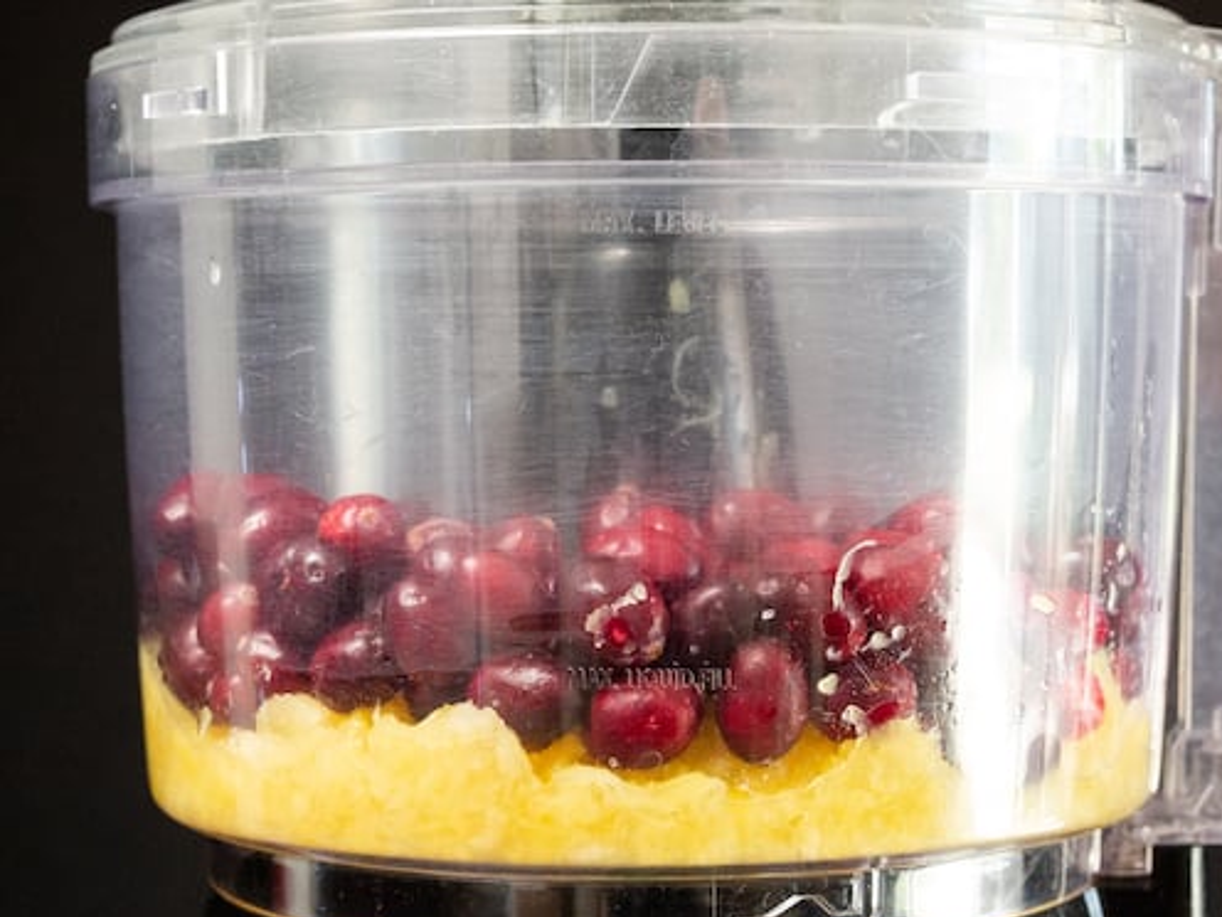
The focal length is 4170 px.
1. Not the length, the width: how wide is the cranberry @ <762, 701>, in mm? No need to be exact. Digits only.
15
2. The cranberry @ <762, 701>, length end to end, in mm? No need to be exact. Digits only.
21
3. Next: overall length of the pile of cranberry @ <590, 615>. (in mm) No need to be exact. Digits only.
171
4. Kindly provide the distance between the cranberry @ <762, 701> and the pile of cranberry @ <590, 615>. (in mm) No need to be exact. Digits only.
33
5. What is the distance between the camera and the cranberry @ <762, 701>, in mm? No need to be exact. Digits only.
713
